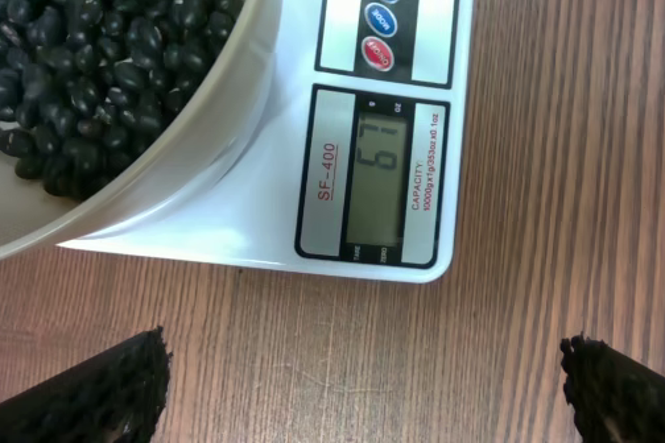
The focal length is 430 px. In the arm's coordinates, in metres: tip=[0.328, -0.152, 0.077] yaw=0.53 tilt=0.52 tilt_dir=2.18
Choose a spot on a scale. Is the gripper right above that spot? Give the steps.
Scale: at (333, 201)
Spot straight below the gripper: (384, 300)
Gap right in the picture ≈ -0.020 m
Gap up in the picture ≈ 0.041 m
Picture right, in the arm's axes = (cos(yaw), sin(yaw)) = (cos(0.53), sin(0.53)) = (0.863, 0.506)
Picture up, in the arm's axes = (-sin(yaw), cos(yaw)) = (-0.506, 0.863)
Move = gap right · picture right + gap up · picture up = -0.020 · (0.863, 0.506) + 0.041 · (-0.506, 0.863) = (-0.038, 0.025) m
New position = tip + move = (0.328, -0.152) + (-0.038, 0.025) = (0.290, -0.127) m
Length of the move = √((-0.038)² + 0.025²) = 0.045 m
Lined up (within 0.02 m)? 0.045 ≥ 0.02, so no
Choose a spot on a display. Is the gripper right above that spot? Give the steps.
Display: at (374, 219)
Spot straight below the gripper: (384, 300)
Gap right in the picture ≈ -0.004 m
Gap up in the picture ≈ 0.034 m
Picture right, in the arm's axes = (cos(yaw), sin(yaw)) = (cos(0.53), sin(0.53)) = (0.863, 0.506)
Picture up, in the arm's axes = (-sin(yaw), cos(yaw)) = (-0.506, 0.863)
Move = gap right · picture right + gap up · picture up = -0.004 · (0.863, 0.506) + 0.034 · (-0.506, 0.863) = (-0.021, 0.027) m
New position = tip + move = (0.328, -0.152) + (-0.021, 0.027) = (0.307, -0.125) m
Length of the move = √((-0.021)² + 0.027²) = 0.034 m
Lined up (within 0.02 m)? 0.034 ≥ 0.02, so no
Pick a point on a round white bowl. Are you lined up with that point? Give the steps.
Round white bowl: at (11, 219)
Spot straight below the gripper: (384, 300)
Gap right in the picture ≈ -0.116 m
Gap up in the picture ≈ 0.032 m
Picture right, in the arm's axes = (cos(yaw), sin(yaw)) = (cos(0.53), sin(0.53)) = (0.863, 0.506)
Picture up, in the arm's axes = (-sin(yaw), cos(yaw)) = (-0.506, 0.863)
Move = gap right · picture right + gap up · picture up = -0.116 · (0.863, 0.506) + 0.032 · (-0.506, 0.863) = (-0.116, -0.031) m
New position = tip + move = (0.328, -0.152) + (-0.116, -0.031) = (0.212, -0.183) m
Length of the move = √((-0.116)² + (-0.031)²) = 0.120 m
Lined up (within 0.02 m)? 0.120 ≥ 0.02, so no
